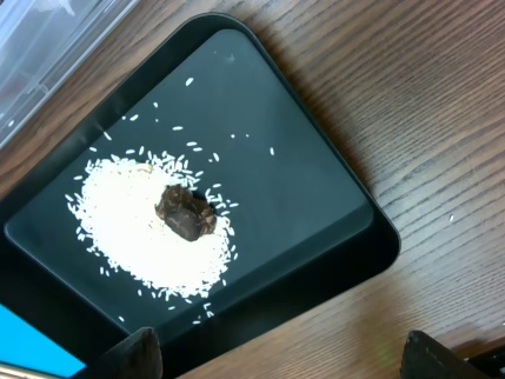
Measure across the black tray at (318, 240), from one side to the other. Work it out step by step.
True size ≈ 19.9 cm
Edge pixels: (79, 125), (273, 327)
Size in the image = √((273 - 79)² + (327 - 125)²) = 280 px
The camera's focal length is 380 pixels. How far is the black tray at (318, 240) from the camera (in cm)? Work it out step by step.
Depth = focal length · true size / size in the image = 380 · 19.9 / 280 = 27.0 cm
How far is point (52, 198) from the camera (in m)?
0.283
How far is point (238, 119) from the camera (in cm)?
24.6
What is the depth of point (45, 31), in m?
0.208
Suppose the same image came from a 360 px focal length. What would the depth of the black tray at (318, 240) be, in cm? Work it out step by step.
Depth = focal length · true size / size in the image = 360 · 19.9 / 280 = 25.6 cm
